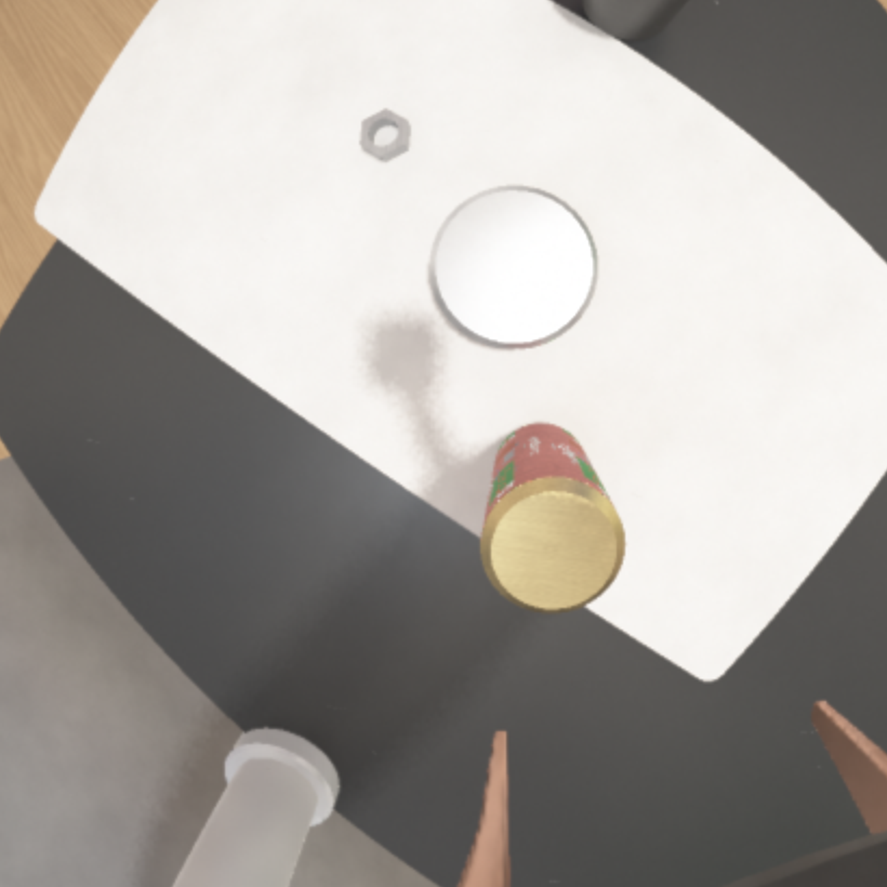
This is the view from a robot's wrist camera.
After going 0.17 m forward, am I still short of the can at (550, 524)? Write 1 for yes and 0 for no.
=> 0
Quick one: lateral offset from the jaws to the nut in m?
=> 0.106 to the left
How much do the fingers need to go left or right to get in line with the can at (550, 524) in m?
=> 0.018 to the left
How far does the hand need to go straight ahead to be even with the can at (513, 267) in m? Digits only.
=> 0.201
From fingertips to the spot at pixel (611, 658), what's the distance in m? Digits only.
=> 0.270
What's the straight-line gap from fingertip to the spot at pixel (859, 128) in m? Digits only.
=> 0.374
The can at (513, 267), left or right of the fingertips, and how much in m?
=> 0.029 to the left
